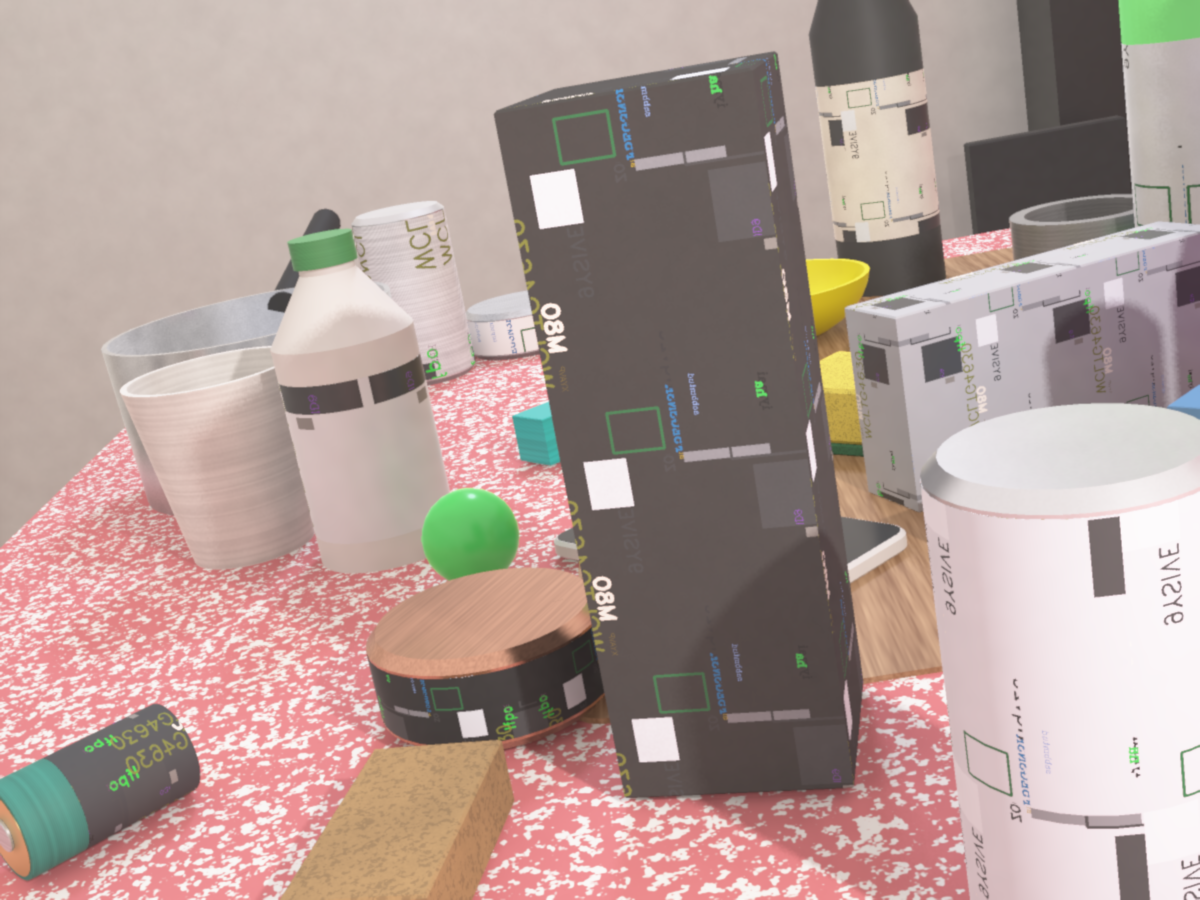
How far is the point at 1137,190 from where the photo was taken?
0.89m

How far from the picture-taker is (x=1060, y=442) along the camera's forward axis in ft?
1.07

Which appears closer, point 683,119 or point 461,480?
point 683,119

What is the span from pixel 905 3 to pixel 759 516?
2.308 feet

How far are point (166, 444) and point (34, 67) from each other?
2724 mm

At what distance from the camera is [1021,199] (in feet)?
10.23

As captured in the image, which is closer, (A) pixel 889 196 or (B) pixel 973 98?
(A) pixel 889 196

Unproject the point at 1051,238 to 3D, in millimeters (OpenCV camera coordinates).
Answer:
(289, -136, 949)

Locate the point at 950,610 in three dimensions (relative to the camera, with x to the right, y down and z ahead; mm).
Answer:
(78, 36, 328)

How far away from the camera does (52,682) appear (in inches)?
24.81

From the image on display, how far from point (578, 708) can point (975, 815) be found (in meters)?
0.18

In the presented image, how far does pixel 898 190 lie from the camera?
3.386 feet

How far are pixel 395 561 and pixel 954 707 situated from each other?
395 millimetres

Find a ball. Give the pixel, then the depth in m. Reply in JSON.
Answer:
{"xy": [470, 534], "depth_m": 0.628}

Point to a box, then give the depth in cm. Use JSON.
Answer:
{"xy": [1024, 344], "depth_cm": 63.9}

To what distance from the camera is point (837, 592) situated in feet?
1.45

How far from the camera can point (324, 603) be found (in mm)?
664

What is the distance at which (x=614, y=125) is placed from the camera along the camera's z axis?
38.6cm

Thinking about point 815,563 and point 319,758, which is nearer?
point 815,563
